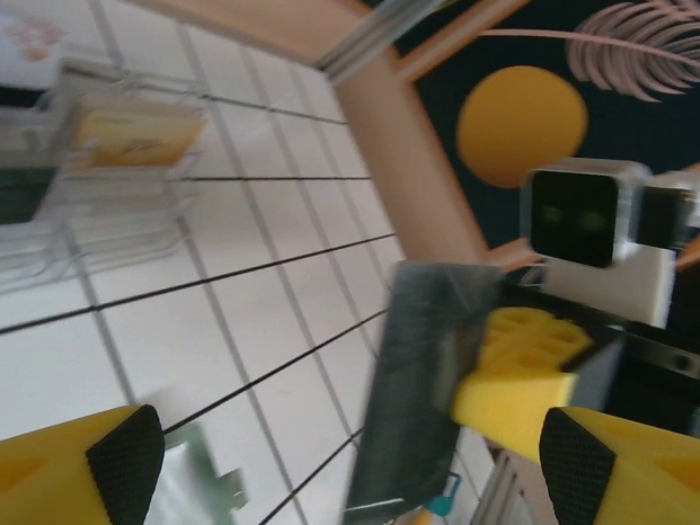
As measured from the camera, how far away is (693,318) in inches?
8.87

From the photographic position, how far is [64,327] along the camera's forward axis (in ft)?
0.94

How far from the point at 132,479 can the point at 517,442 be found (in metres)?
0.12

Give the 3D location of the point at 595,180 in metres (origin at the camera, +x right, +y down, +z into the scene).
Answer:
(0.101, -0.033, 0.183)

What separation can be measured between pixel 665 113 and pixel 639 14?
0.13 m

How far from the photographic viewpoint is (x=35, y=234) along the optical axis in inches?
11.56

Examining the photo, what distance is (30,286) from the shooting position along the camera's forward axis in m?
0.28

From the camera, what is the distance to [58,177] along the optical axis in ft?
0.83

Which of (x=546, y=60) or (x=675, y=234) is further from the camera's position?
(x=546, y=60)

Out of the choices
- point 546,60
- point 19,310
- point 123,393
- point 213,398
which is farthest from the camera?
point 546,60

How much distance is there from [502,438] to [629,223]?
0.10 meters

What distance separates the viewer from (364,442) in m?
0.13

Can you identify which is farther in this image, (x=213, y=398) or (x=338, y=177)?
(x=338, y=177)

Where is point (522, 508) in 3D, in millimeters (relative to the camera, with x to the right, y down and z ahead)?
(278, 397, 712)

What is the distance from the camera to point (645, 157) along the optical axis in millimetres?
598

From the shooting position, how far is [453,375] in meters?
0.15

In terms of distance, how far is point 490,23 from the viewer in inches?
26.35

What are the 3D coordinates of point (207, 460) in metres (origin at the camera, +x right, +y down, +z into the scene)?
(-0.102, 0.142, 0.316)

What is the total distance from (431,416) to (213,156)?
1.293 feet

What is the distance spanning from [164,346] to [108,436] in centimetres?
28.4

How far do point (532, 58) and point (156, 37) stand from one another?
0.51m

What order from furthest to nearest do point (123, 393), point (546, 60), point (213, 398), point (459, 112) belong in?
point (459, 112), point (546, 60), point (213, 398), point (123, 393)
